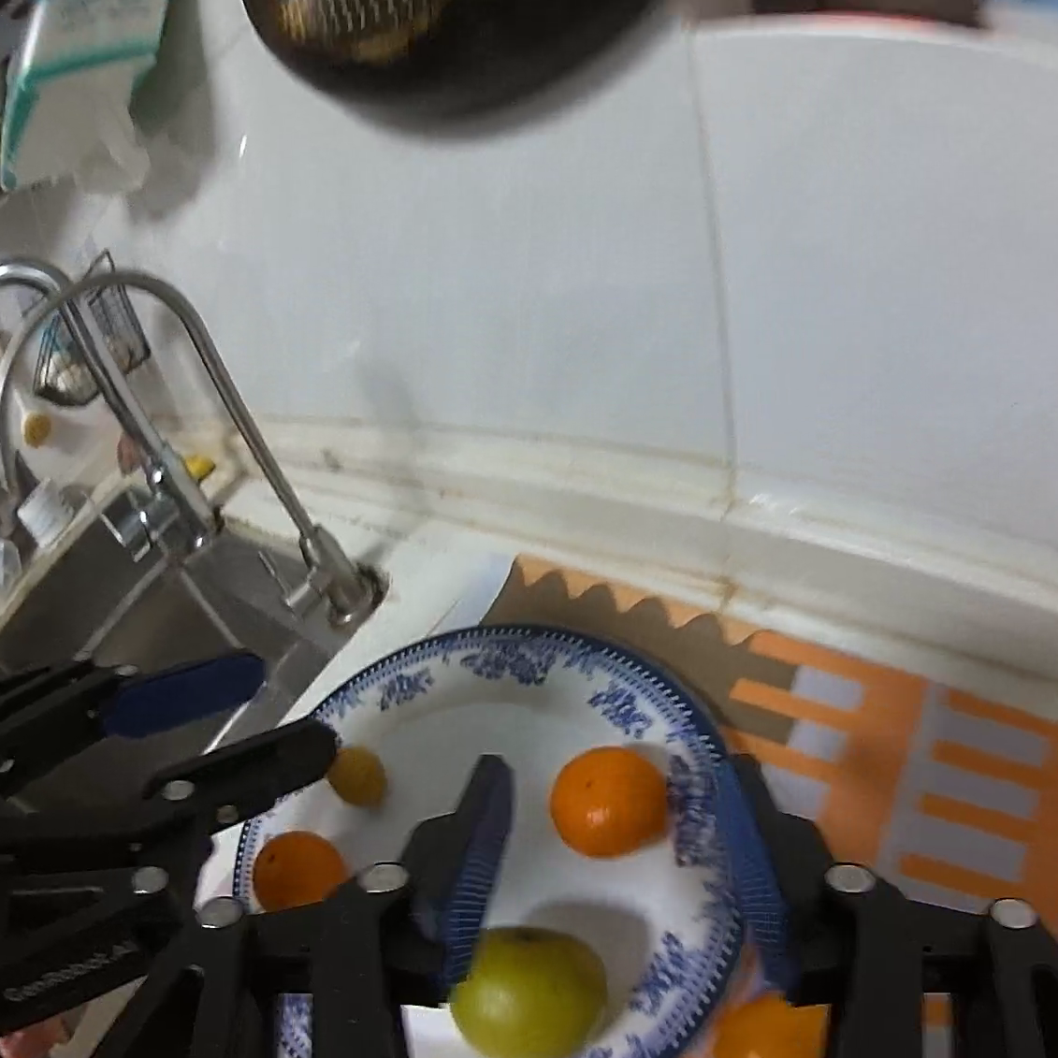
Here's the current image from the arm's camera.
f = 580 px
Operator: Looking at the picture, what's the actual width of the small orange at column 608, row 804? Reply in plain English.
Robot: The width across the small orange at column 608, row 804 works out to 4.0 centimeters.
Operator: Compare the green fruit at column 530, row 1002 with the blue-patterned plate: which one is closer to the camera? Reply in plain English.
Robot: The nearer to the camera, of the green fruit at column 530, row 1002 and the blue-patterned plate, is the green fruit.
